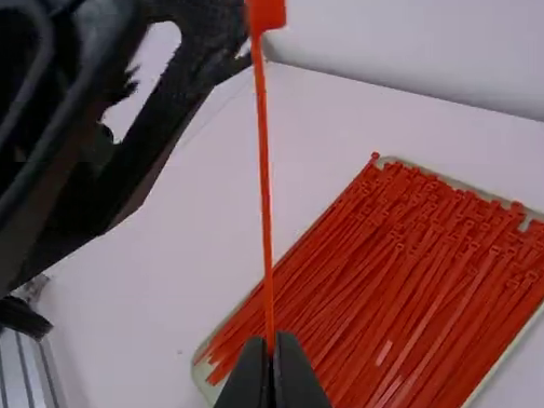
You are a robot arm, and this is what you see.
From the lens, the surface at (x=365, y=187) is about 0.544m away.
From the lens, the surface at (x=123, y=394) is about 0.543m away.
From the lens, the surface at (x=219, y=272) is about 0.594m away.
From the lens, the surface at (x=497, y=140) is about 0.507m away.
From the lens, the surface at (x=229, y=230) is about 0.636m away.
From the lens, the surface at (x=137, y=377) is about 0.549m away.
